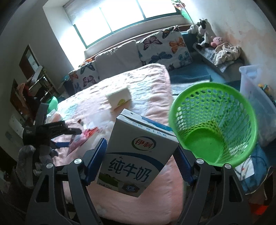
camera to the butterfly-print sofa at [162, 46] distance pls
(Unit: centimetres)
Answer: 99 centimetres
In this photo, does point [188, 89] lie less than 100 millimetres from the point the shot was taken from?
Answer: no
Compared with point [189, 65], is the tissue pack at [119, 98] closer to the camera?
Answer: yes
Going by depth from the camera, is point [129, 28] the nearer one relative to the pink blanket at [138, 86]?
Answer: no
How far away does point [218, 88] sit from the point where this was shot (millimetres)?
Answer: 276 millimetres
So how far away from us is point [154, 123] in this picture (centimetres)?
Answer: 11 centimetres
